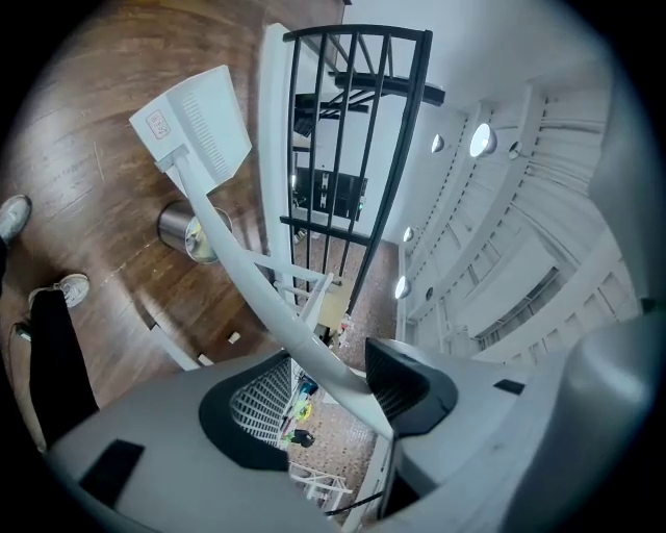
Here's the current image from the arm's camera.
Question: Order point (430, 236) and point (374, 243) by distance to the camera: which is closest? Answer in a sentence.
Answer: Of point (430, 236) and point (374, 243), the one in front from the camera's view is point (374, 243).

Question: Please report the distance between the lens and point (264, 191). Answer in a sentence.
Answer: As far as I can tell, point (264, 191) is 1.15 m from the camera.

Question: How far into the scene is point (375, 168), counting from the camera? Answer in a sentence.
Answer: Seen from the camera, point (375, 168) lies at a depth of 4.87 m.

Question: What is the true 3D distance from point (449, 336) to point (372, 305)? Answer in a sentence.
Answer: Point (372, 305) lies at a distance from point (449, 336) of about 2.43 m.

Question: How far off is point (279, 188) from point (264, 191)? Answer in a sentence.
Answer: Point (264, 191) and point (279, 188) are 0.12 m apart.

